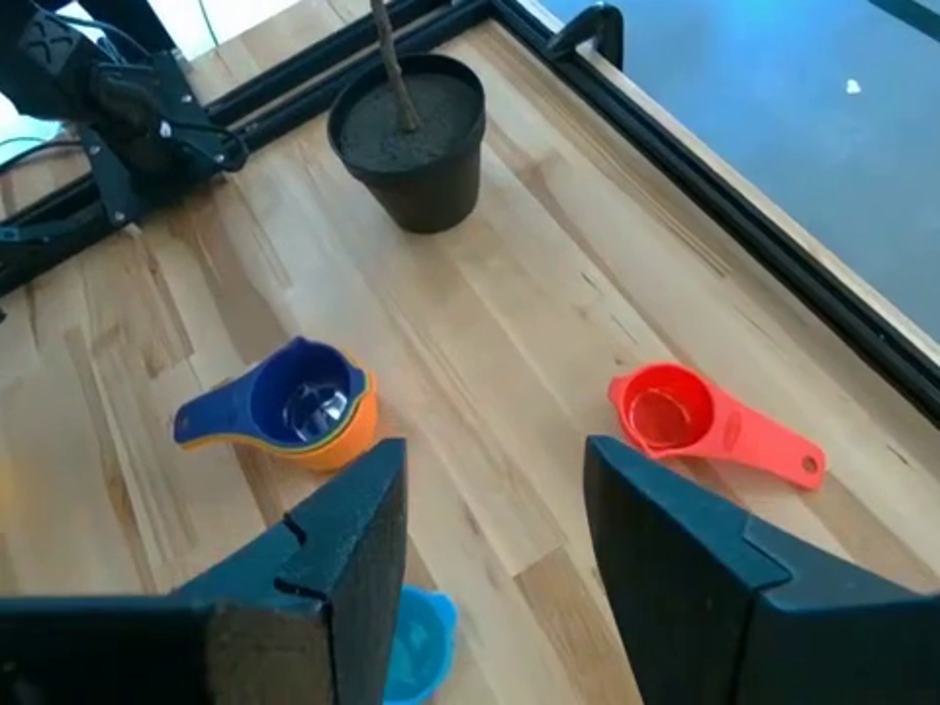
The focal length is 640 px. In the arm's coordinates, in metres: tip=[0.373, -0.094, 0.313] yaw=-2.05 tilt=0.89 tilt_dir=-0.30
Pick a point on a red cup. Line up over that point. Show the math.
Red cup: at (686, 422)
Going straight down, the gripper lands at: (577, 640)
Error right in the image: about 0.083 m
Error up in the image: about 0.129 m
Image right, in the arm's axes = (cos(yaw), sin(yaw)) = (cos(-2.05), sin(-2.05)) = (-0.461, -0.887)
Image up, in the arm's axes = (-sin(yaw), cos(yaw)) = (0.887, -0.461)
Move = error right * image right + error up * image up = 0.083 * (-0.461, -0.887) + 0.129 * (0.887, -0.461) = (0.076, -0.133) m
New position = tip + move = (0.373, -0.094) + (0.076, -0.133) = (0.449, -0.227) m
Length of the move = sqrt(0.076^2 + (-0.133)^2) = 0.153 m
Lined up already (within 0.02 m)? 0.153 >= 0.02, so no
